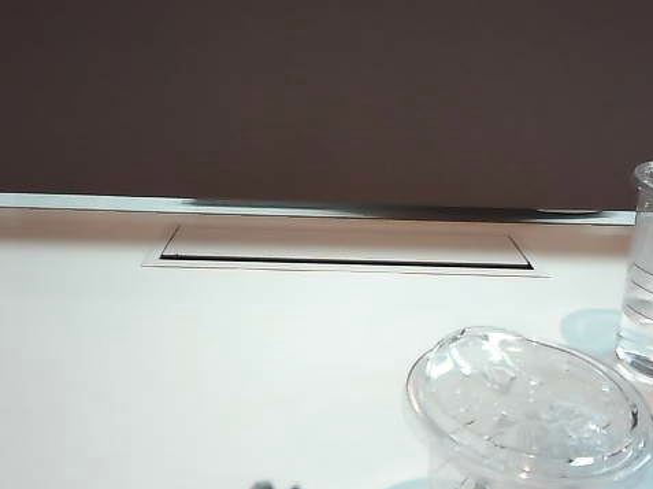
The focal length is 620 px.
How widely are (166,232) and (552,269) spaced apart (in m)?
0.41

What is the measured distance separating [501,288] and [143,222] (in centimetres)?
40.2

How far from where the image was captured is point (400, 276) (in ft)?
1.97

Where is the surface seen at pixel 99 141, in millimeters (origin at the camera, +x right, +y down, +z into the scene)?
(-256, -115, 712)

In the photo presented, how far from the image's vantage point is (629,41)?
2.136 feet

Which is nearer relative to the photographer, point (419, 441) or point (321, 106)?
point (419, 441)

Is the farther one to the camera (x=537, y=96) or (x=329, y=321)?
(x=537, y=96)

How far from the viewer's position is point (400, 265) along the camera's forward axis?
626mm

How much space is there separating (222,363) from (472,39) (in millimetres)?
429

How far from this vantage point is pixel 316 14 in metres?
0.65

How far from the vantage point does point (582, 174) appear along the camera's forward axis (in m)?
0.71

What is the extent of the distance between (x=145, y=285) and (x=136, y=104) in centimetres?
23.2

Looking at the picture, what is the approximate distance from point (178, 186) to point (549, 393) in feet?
1.87

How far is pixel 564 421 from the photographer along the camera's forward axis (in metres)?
0.23

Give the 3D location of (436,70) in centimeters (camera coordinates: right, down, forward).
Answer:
(11.7, -18.6, 66.8)

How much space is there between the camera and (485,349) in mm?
260

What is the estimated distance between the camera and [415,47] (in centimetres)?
65.8

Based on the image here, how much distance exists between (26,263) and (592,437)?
53.9 cm

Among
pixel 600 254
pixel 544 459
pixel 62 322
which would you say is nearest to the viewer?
pixel 544 459

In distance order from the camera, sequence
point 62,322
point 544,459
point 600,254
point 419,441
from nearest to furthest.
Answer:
point 544,459, point 419,441, point 62,322, point 600,254

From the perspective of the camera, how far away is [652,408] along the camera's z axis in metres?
0.41

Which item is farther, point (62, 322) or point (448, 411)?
point (62, 322)

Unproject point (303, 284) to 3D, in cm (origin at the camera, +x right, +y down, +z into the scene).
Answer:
(-2.2, 3.7, 57.8)
